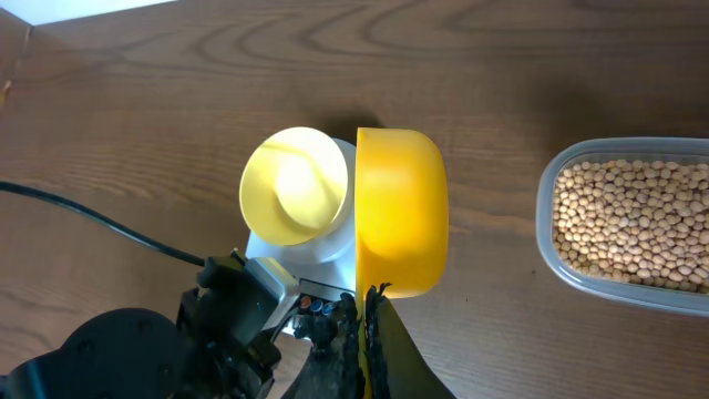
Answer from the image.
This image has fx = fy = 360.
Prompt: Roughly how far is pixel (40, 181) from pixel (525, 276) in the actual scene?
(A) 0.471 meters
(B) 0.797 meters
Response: B

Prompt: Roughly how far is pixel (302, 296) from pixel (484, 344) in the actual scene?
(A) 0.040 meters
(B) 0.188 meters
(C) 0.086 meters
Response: B

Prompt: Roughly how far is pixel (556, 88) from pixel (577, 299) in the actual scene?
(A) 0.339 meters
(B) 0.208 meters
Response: B

